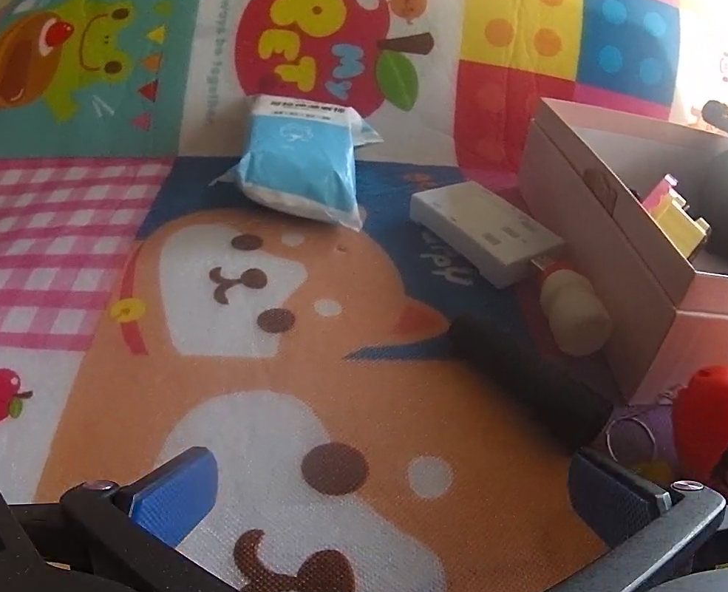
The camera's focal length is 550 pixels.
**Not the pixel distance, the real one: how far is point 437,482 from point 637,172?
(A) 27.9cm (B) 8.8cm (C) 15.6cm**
A

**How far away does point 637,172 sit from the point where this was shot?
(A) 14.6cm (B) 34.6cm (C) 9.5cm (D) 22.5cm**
B

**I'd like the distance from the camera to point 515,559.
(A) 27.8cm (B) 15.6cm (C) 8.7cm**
B

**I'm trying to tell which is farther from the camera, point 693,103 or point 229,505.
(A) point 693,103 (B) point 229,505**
A

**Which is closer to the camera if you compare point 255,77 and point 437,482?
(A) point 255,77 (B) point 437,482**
B

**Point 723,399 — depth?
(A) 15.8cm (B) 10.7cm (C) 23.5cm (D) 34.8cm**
A

